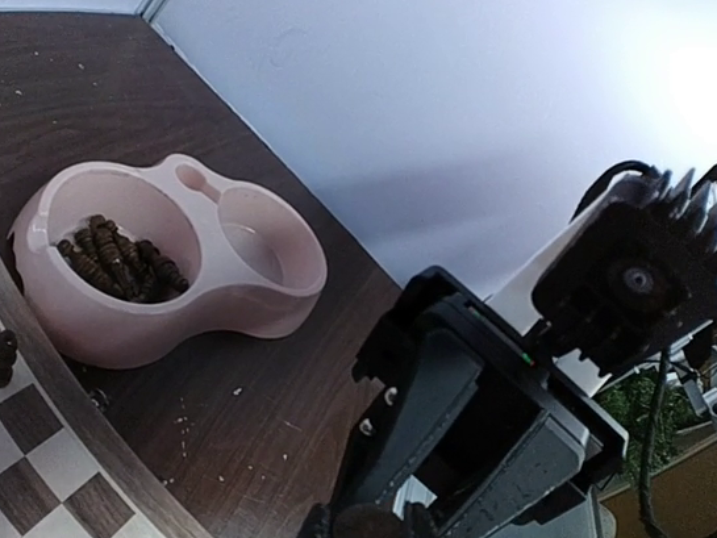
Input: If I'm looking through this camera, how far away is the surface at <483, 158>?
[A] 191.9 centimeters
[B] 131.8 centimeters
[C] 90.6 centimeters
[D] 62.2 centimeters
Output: D
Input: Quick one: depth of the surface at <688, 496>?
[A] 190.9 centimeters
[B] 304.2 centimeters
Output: A
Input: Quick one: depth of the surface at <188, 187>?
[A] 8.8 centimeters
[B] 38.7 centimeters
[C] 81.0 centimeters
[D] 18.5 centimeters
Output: B
